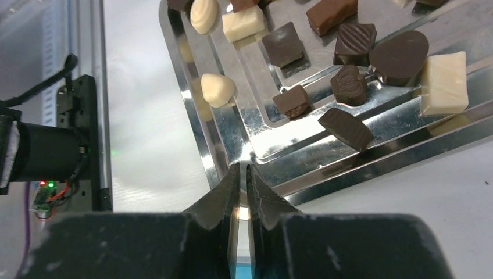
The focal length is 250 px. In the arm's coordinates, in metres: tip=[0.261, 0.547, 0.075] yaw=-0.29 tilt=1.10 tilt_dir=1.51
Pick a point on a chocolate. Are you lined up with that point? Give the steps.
Chocolate: pixel (397, 56)
Going straight down, the gripper lands at: (273, 172)
Offset right in the picture ≈ 0.091 m
Offset up in the picture ≈ 0.071 m
Picture right, in the arm's axes = (cos(yaw), sin(yaw)) = (cos(-0.29), sin(-0.29)) = (0.958, -0.286)
Picture up, in the arm's axes = (-sin(yaw), cos(yaw)) = (0.286, 0.958)
Move = offset right × picture right + offset up × picture up = 0.091 × (0.958, -0.286) + 0.071 × (0.286, 0.958) = (0.107, 0.042) m
Goal = tip + move = (0.261, 0.547) + (0.107, 0.042) = (0.368, 0.589) m
Distance to move = √(0.107² + 0.042²) = 0.115 m
Lined up (within 0.02 m)? 0.115 ≥ 0.02, so no
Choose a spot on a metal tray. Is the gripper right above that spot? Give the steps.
Metal tray: pixel (307, 163)
Going straight down, the gripper lands at: (273, 172)
Offset right in the picture ≈ 0.028 m
Offset up in the picture ≈ 0.007 m
Picture right, in the arm's axes = (cos(yaw), sin(yaw)) = (cos(-0.29), sin(-0.29)) = (0.958, -0.286)
Picture up, in the arm's axes = (-sin(yaw), cos(yaw)) = (0.286, 0.958)
Move = offset right × picture right + offset up × picture up = 0.028 × (0.958, -0.286) + 0.007 × (0.286, 0.958) = (0.029, -0.001) m
Goal = tip + move = (0.261, 0.547) + (0.029, -0.001) = (0.290, 0.546) m
Distance to move = √(0.029² + (-0.001)²) = 0.029 m
Lined up (within 0.02 m)? 0.029 ≥ 0.02, so no
